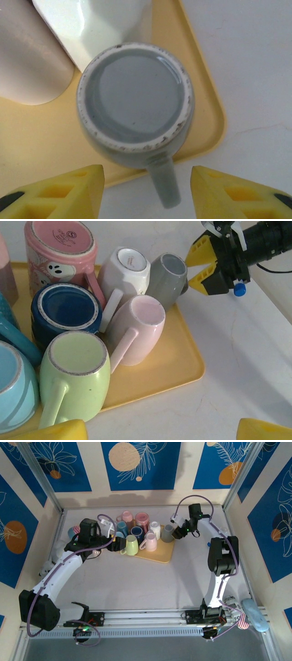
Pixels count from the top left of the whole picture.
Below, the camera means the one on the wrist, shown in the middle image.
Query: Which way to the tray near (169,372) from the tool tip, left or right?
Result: right
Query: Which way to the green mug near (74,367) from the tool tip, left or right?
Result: left
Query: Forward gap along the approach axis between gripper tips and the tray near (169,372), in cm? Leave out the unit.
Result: 25.7
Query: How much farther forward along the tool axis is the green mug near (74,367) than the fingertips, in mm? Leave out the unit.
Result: 108
